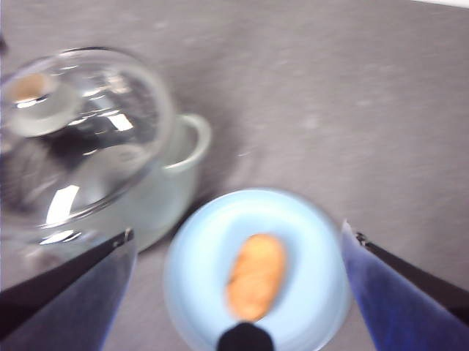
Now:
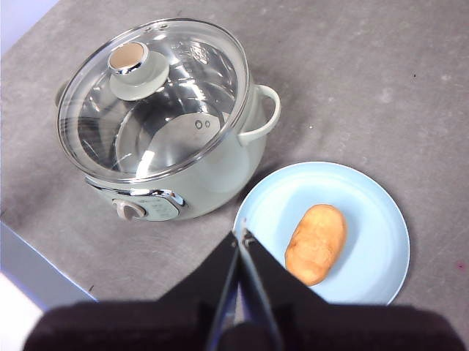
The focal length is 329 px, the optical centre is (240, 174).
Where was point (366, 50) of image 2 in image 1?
[289, 78]
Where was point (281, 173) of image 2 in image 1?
[215, 204]
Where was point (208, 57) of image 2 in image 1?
[127, 87]
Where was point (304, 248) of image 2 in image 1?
[244, 282]
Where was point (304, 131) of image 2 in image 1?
[237, 159]
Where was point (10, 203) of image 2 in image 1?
out of view
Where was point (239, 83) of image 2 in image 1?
[164, 112]
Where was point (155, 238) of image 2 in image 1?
hidden
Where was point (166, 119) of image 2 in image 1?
[84, 154]
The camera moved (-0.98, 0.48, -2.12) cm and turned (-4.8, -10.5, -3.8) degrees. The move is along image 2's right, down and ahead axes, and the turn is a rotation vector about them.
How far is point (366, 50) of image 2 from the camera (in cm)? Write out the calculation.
In image 1: (289, 78)
Lens distortion: small
Corrected for the turn = (289, 78) rotated by (4.8, 10.5, 3.8) degrees = (363, 48)
Parallax in x = 363 - 366 = -3 px, too small to triangulate
Estimated depth ≈ 52.5 cm
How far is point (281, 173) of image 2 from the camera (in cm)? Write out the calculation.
In image 1: (215, 204)
Lens distortion: small
Corrected for the turn = (215, 204) rotated by (4.8, 10.5, 3.8) degrees = (274, 177)
Parallax in x = 274 - 281 = -7 px, too small to triangulate
Estimated depth ≈ 43.4 cm
